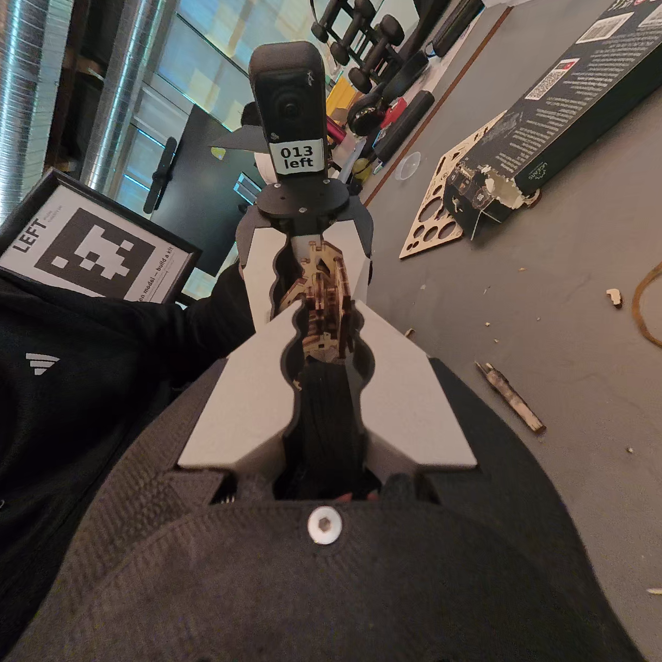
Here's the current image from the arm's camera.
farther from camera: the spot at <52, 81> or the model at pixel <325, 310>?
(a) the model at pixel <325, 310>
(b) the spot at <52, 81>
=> b
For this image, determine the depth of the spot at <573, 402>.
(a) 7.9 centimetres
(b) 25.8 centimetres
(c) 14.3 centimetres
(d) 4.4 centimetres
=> c
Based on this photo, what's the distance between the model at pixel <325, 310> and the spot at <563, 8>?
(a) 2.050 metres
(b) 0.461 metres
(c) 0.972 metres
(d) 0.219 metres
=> b
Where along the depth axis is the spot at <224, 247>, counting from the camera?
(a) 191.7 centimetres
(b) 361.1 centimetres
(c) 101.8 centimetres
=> b
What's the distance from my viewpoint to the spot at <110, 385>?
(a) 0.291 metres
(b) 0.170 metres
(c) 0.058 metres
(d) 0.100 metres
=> a
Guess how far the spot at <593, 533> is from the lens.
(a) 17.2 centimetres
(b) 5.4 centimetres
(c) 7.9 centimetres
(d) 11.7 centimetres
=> d
